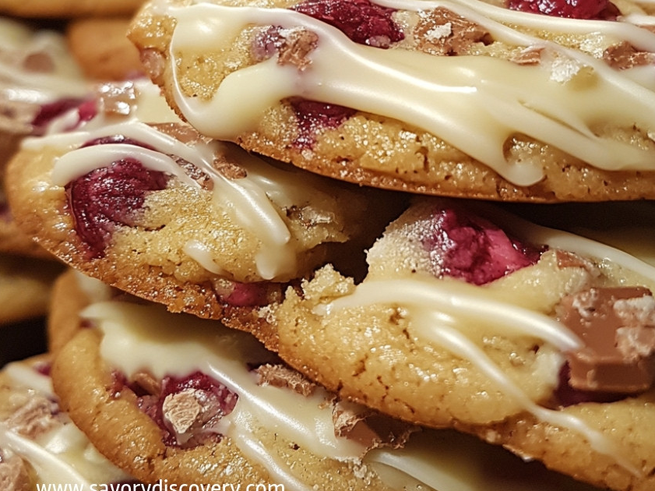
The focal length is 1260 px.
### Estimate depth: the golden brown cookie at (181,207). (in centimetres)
15.6 cm

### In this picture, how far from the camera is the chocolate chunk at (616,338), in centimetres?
13.6 cm

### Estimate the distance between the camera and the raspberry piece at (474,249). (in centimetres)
14.5 cm

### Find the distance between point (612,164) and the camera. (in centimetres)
14.0 cm

